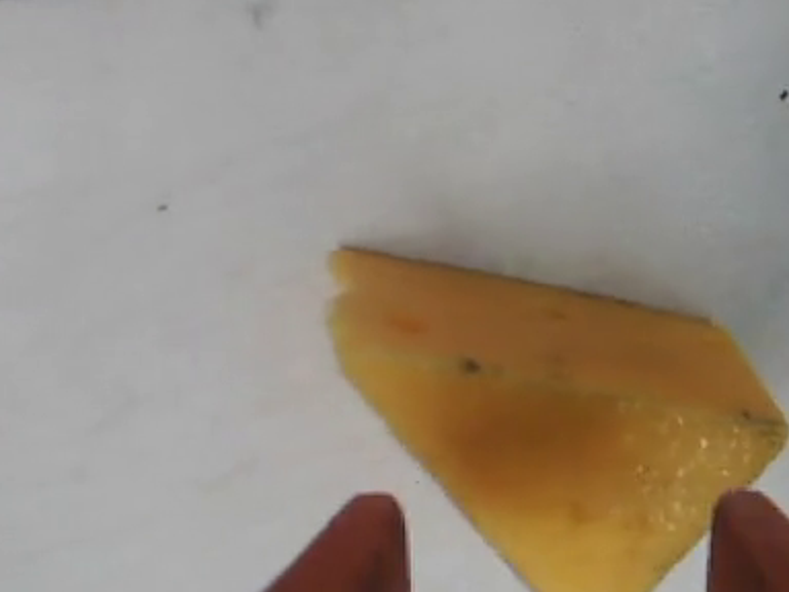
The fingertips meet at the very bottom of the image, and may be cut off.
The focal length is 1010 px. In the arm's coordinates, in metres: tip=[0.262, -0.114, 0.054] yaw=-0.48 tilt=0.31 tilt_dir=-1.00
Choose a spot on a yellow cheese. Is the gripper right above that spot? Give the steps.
Yellow cheese: at (584, 422)
Going straight down, the gripper lands at: (510, 443)
Gap right in the image ≈ 0.010 m
Gap up in the image ≈ 0.002 m
Image right, in the arm's axes = (cos(yaw), sin(yaw)) = (cos(-0.48), sin(-0.48)) = (0.887, -0.462)
Image up, in the arm's axes = (-sin(yaw), cos(yaw)) = (0.462, 0.887)
Move = gap right × image right + gap up × image up = 0.010 × (0.887, -0.462) + 0.002 × (0.462, 0.887) = (0.010, -0.003) m
New position = tip + move = (0.262, -0.114) + (0.010, -0.003) = (0.272, -0.117) m
Length of the move = √(0.010² + (-0.003)²) = 0.010 m
Lined up (within 0.02 m)? 0.010 < 0.02, so yes
